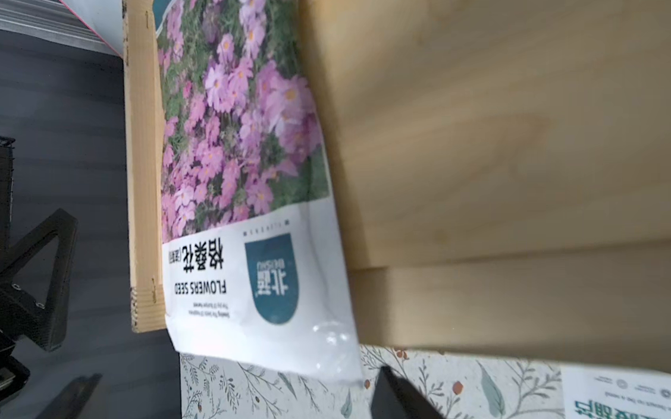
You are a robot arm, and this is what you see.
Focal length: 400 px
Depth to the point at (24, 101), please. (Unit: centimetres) 53.4
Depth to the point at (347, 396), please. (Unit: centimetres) 39.9
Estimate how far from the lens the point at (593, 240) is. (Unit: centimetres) 7.7
